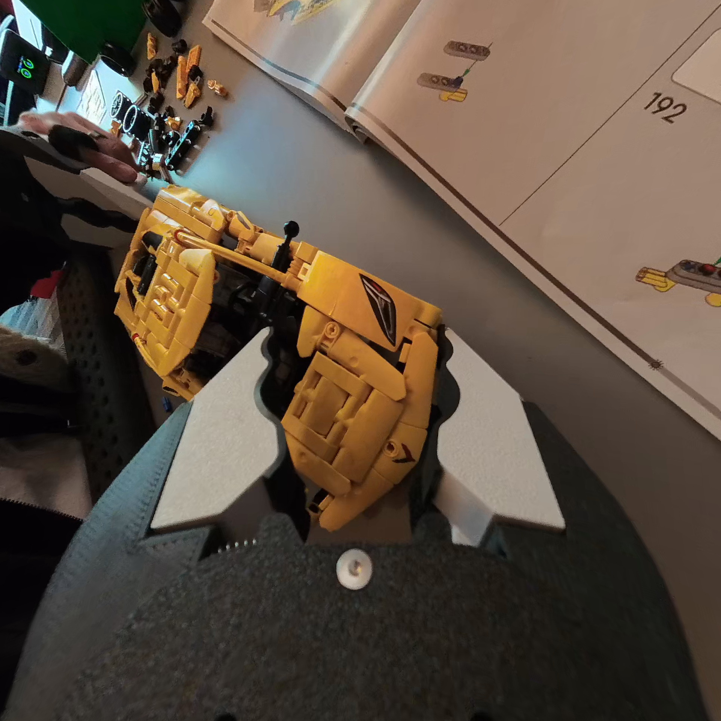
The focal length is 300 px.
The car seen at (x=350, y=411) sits 12.7cm from the camera.
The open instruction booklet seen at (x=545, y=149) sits 12.6cm from the camera.
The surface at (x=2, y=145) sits 21.8cm from the camera.
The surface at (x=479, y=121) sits 13.5cm from the camera.
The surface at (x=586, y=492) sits 6.5cm from the camera.
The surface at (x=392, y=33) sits 16.9cm from the camera.
